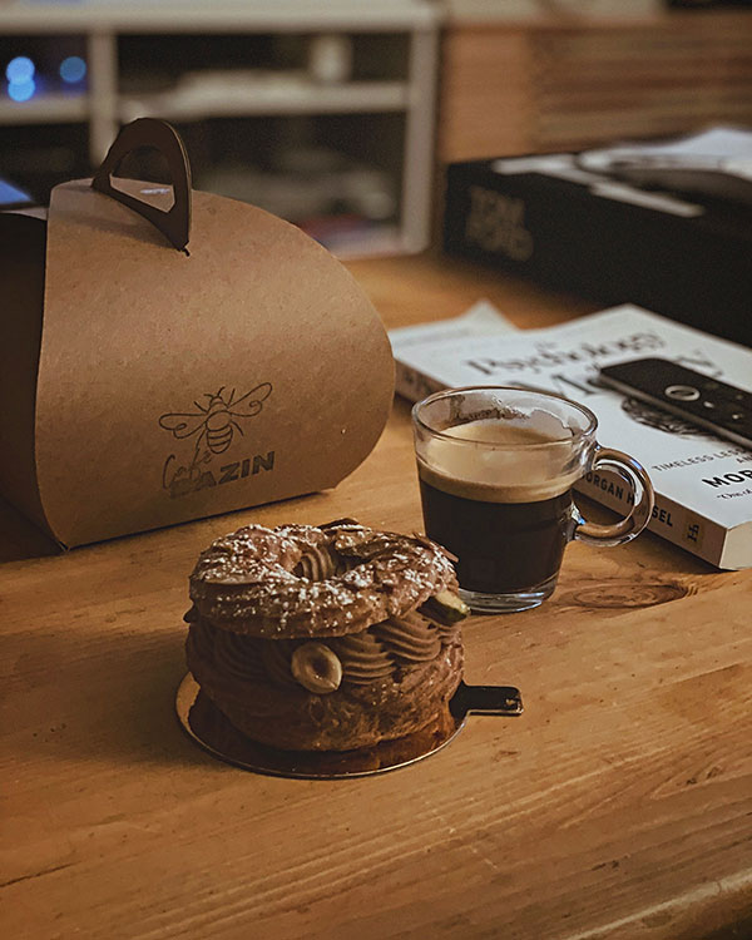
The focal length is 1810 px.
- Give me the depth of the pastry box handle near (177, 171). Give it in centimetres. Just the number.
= 69.8
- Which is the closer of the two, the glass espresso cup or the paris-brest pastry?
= paris-brest pastry
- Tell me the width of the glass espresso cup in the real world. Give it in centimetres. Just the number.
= 7.1
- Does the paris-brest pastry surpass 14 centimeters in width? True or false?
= false
